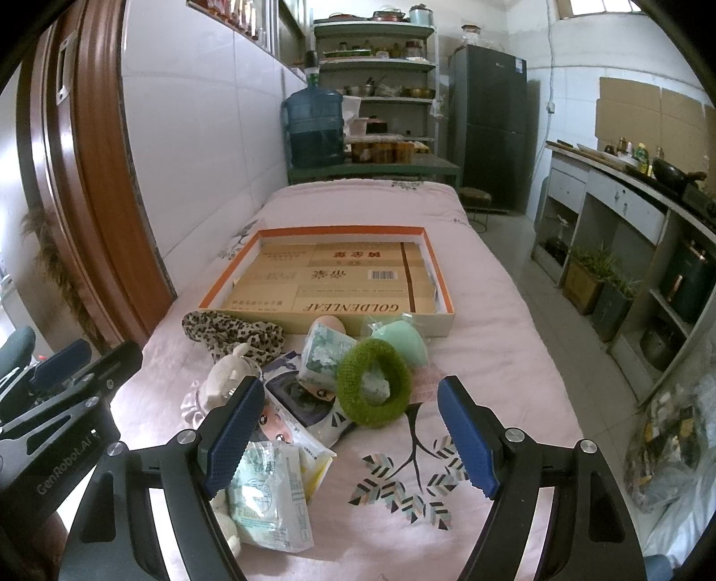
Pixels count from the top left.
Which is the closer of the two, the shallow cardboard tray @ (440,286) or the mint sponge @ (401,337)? The mint sponge is closest.
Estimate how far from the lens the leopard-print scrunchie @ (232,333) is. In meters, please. Roughly 0.278 meters.
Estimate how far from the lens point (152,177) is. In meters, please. It's about 0.300 meters away.
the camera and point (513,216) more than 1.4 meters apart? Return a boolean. true
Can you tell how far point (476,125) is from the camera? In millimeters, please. Maybe 1672 millimeters.
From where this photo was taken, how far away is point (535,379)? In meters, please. Around 0.241 meters.
